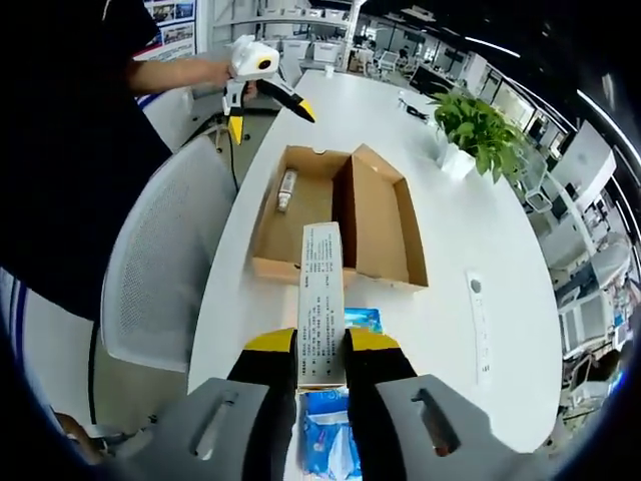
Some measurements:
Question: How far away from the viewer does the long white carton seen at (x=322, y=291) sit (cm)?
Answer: Approximately 13.0 centimeters.

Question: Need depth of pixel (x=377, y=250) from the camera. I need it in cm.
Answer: Somewhere near 35.8 centimeters.

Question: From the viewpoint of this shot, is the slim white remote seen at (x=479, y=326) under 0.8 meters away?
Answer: Yep

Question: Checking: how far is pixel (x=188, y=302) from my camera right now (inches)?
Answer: Its depth is about 12.9 inches.

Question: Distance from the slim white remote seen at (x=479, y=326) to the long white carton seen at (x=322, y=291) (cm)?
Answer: About 46.6 centimeters.

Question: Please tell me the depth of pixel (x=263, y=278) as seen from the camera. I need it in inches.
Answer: Approximately 14.7 inches.

